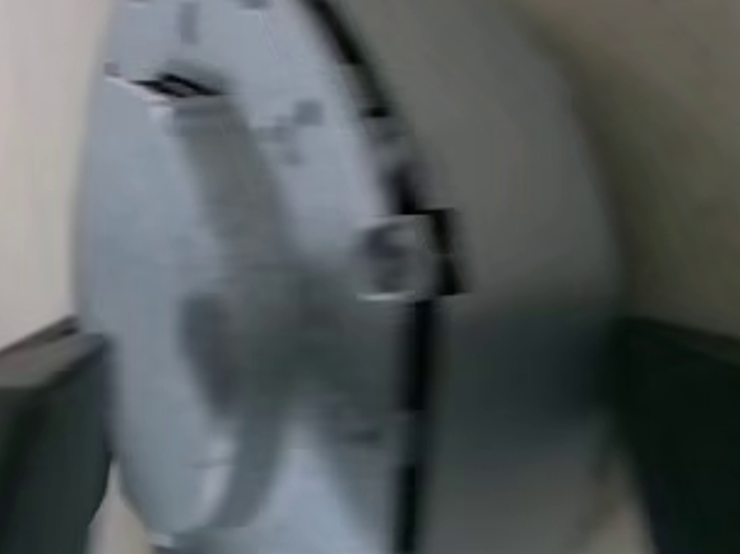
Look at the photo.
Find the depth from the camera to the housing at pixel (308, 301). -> Somewhere near 9.3 cm.
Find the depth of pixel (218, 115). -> Somewhere near 9.9 cm.
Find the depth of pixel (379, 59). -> Somewhere near 9.1 cm.
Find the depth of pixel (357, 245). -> Somewhere near 8.5 cm.
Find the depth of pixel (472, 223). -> Somewhere near 8.8 cm.
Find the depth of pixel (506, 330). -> Somewhere near 9.1 cm.
